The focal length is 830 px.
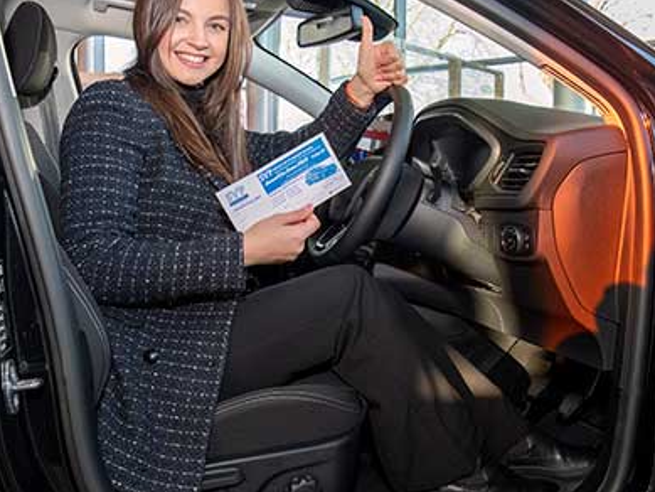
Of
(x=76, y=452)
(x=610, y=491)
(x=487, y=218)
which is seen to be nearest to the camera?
(x=76, y=452)

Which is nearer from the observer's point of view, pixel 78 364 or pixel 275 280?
pixel 78 364

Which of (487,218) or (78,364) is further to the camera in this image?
(487,218)

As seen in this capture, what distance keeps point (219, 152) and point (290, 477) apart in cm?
60

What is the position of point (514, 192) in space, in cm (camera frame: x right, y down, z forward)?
(36, -10, 157)

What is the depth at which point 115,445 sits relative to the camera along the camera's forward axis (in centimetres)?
120

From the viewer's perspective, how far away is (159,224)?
1.39 metres

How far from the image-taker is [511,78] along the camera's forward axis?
12.6 ft

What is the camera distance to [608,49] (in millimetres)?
1279

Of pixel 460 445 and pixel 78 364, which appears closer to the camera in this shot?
pixel 78 364

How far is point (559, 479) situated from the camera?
1529 millimetres

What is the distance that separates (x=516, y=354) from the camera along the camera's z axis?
6.18ft

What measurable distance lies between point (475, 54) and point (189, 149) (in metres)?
3.26

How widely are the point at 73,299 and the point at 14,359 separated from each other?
12cm

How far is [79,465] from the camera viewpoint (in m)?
1.09

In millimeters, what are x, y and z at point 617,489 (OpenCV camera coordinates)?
(451, 378, 1282)

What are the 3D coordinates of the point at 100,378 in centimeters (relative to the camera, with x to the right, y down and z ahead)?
(-32, 19, 119)

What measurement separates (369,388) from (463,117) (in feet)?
2.15

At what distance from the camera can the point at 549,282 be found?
1.53 m

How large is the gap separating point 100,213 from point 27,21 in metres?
0.31

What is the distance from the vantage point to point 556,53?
126 cm

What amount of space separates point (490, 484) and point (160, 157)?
800mm

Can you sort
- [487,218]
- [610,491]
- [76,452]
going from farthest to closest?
[487,218] > [610,491] > [76,452]
